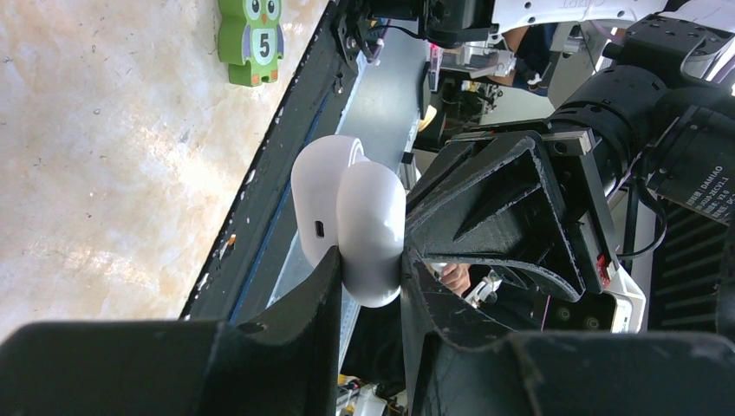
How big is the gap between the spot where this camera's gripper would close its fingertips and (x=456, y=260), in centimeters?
4.8

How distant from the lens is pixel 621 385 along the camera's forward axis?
1.19 inches

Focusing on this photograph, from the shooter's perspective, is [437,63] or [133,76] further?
[437,63]

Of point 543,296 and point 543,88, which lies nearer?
point 543,296

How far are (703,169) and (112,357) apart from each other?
0.860 ft

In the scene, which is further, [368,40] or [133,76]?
[368,40]

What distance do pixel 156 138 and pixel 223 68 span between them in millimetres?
72

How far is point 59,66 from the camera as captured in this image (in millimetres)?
162

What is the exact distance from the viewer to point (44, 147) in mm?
164

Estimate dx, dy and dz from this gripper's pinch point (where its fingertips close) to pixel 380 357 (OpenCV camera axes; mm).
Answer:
(18, 394, 886)

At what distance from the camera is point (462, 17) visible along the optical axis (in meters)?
0.398

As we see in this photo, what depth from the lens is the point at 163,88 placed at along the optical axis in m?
0.215

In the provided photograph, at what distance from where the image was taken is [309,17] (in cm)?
35.3

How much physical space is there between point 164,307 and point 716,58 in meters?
0.408

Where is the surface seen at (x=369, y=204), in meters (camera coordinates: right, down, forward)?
(-0.001, -0.001, 0.120)

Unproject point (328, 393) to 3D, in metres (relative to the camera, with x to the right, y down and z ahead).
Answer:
(-0.011, 0.043, 0.087)

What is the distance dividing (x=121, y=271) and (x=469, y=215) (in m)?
0.200

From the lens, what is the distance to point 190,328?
3.3cm

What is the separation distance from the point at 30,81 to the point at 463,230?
0.195 metres

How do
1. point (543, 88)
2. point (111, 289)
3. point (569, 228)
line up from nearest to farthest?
point (569, 228)
point (111, 289)
point (543, 88)

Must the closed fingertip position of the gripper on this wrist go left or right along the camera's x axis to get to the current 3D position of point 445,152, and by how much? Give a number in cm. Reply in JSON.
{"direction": "right", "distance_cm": 3.8}

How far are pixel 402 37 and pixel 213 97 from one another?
487 mm

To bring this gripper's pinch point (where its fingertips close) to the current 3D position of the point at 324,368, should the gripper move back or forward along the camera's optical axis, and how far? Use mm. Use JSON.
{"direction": "back", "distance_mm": 70}

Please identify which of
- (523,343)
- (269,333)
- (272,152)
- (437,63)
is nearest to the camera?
(523,343)

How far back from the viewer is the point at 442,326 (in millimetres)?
75

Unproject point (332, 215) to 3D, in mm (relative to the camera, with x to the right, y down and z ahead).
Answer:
(-15, 3, 139)

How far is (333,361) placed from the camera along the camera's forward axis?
3.72 inches
